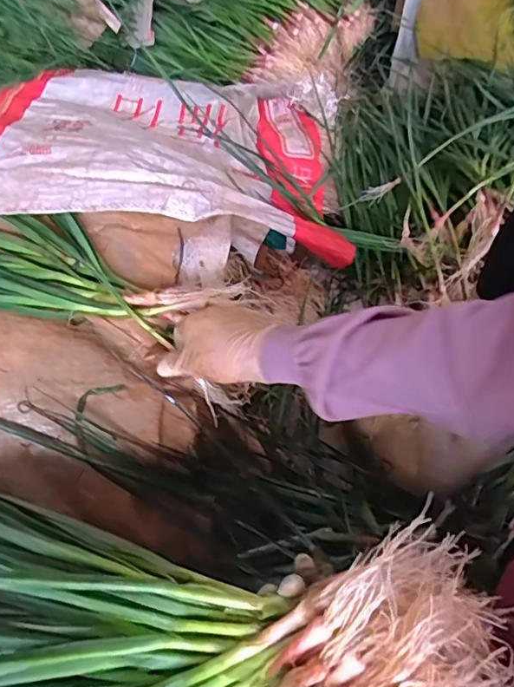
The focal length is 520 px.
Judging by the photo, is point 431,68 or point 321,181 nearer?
point 321,181

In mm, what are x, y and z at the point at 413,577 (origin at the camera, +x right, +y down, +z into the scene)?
(104, 155, 358)

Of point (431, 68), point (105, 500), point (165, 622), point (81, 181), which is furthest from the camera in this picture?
point (431, 68)

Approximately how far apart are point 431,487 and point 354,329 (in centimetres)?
32.9

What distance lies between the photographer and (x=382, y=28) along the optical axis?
3.879 ft

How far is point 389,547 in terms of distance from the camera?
340 mm

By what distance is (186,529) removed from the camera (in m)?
0.58

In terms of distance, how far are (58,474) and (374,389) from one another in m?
0.35

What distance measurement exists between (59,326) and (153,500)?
0.769 feet

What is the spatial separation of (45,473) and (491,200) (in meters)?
0.72

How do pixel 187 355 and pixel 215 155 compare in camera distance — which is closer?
pixel 187 355

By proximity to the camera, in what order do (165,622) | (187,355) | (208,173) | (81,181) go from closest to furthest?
(165,622) → (187,355) → (81,181) → (208,173)

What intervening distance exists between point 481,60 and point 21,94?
850 mm

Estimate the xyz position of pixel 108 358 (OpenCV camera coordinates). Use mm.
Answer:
(-174, 17, 606)

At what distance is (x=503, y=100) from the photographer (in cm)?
91.3

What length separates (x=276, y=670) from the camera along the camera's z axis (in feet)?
1.13

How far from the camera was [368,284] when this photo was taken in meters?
0.90

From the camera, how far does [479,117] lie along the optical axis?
90.2cm

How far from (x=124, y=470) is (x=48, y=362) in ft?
0.50

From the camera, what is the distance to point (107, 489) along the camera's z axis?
0.55 meters

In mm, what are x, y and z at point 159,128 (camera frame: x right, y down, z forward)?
(-165, -364, 861)

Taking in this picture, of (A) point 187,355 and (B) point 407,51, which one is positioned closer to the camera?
(A) point 187,355

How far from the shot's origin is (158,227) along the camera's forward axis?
0.65 metres
